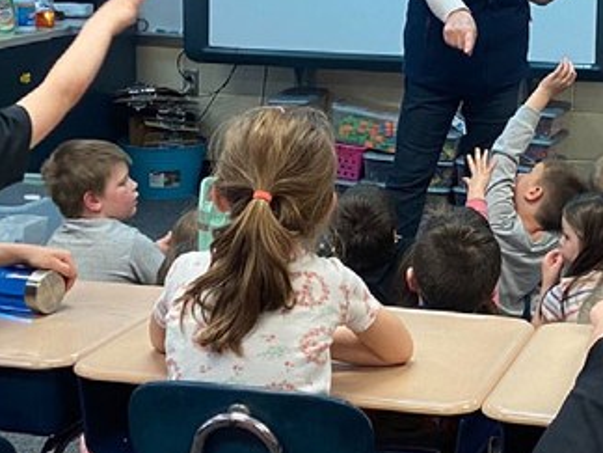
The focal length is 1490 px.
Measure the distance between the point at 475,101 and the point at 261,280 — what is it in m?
2.40

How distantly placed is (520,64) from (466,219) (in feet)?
4.94

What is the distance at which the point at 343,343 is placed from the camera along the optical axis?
7.24 ft

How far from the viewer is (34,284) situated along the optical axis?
2.48 metres

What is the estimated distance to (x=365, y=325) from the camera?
2.13 metres

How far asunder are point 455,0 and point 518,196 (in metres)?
0.69

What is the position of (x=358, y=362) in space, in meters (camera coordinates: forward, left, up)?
(2.22, -0.08, -0.20)

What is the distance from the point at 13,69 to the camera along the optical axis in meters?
5.79

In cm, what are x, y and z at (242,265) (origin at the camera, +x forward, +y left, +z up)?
(206, 8, -5)

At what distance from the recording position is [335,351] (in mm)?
2236

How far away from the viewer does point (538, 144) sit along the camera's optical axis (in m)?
5.87

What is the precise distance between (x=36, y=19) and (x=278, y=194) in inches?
171

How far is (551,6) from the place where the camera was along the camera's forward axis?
5.88 meters

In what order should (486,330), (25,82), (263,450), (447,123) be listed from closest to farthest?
(263,450) < (486,330) < (447,123) < (25,82)

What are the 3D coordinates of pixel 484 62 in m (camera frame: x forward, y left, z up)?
(4.27, -0.53, 0.47)

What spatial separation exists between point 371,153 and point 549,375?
410 cm

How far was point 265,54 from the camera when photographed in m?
6.31

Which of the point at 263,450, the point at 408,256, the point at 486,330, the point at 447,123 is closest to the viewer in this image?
the point at 263,450

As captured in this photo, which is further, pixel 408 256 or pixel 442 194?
pixel 442 194

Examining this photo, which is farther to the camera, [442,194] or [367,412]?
[442,194]

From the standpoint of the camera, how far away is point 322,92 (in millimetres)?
6416

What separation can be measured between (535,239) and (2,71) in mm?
2766

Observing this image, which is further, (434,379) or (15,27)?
(15,27)
